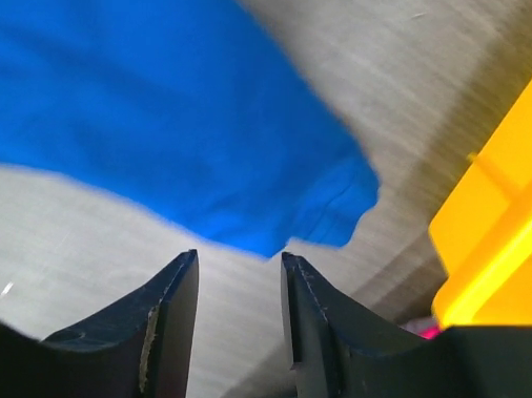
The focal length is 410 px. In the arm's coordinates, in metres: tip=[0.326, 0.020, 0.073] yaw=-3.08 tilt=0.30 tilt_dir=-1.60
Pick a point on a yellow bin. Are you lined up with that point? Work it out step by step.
Yellow bin: at (507, 231)
Where the gripper would land: (239, 199)
Gap right in the image: about 0.095 m
Gap up in the image: about 0.012 m (as if seen from straight overhead; perspective puts the point's pixel below the landing spot)
Image right, in the arm's axes = (cos(yaw), sin(yaw)) = (cos(-3.08), sin(-3.08)) = (-0.998, -0.062)
Image up, in the arm's axes = (-sin(yaw), cos(yaw)) = (0.062, -0.998)
Move = gap right * image right + gap up * image up = 0.095 * (-0.998, -0.062) + 0.012 * (0.062, -0.998) = (-0.094, -0.018) m
Target = tip + move = (0.326, 0.020) + (-0.094, -0.018) = (0.232, 0.002) m
Distance to move = sqrt((-0.094)^2 + (-0.018)^2) = 0.096 m
Lined up (within 0.02 m)? 0.096 >= 0.02, so no
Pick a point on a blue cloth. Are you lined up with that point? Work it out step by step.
Blue cloth: at (119, 76)
Where the gripper would land: (239, 199)
Gap right in the image: about -0.047 m
Gap up in the image: about 0.054 m
Image right, in the arm's axes = (cos(yaw), sin(yaw)) = (cos(-3.08), sin(-3.08)) = (-0.998, -0.062)
Image up, in the arm's axes = (-sin(yaw), cos(yaw)) = (0.062, -0.998)
Move = gap right * image right + gap up * image up = -0.047 * (-0.998, -0.062) + 0.054 * (0.062, -0.998) = (0.050, -0.051) m
Target = tip + move = (0.326, 0.020) + (0.050, -0.051) = (0.376, -0.031) m
Distance to move = sqrt(0.050^2 + (-0.051)^2) = 0.071 m
Lined up (within 0.02 m)? 0.071 >= 0.02, so no
